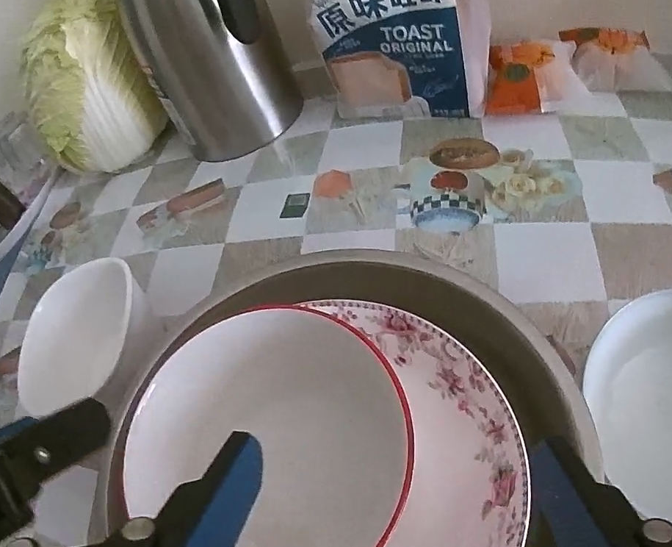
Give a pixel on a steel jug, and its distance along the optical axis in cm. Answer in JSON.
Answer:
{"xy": [194, 42], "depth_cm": 32.4}

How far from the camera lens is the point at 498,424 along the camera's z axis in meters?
0.16

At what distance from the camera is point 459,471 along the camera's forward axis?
0.17 metres

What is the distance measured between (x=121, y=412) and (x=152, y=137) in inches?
13.02

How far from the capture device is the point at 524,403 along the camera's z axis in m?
0.16

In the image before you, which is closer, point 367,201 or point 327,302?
point 327,302

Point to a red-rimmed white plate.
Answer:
(311, 409)

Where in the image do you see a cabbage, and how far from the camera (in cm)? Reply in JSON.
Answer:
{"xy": [85, 78], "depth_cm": 34.5}

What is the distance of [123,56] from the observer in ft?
1.19

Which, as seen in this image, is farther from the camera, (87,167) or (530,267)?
(87,167)

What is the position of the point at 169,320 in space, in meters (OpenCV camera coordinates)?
(-0.124, 0.032, 0.316)

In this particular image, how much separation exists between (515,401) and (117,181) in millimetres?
457

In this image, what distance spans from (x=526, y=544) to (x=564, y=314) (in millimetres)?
143

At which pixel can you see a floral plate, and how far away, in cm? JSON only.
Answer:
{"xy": [459, 496], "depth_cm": 16.6}

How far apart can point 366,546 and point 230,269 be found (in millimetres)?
215

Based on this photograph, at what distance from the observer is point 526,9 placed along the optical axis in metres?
0.38

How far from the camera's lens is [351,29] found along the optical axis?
1.005 ft

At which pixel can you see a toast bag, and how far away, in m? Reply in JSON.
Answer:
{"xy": [393, 34], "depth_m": 0.298}

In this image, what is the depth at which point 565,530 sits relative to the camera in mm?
73

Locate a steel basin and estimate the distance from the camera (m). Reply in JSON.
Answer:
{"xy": [355, 269], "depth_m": 0.224}

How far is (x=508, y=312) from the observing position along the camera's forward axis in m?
0.18

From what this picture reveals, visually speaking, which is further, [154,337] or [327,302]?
[154,337]

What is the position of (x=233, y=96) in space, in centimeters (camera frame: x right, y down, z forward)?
(-9.2, -15.5, 36.8)
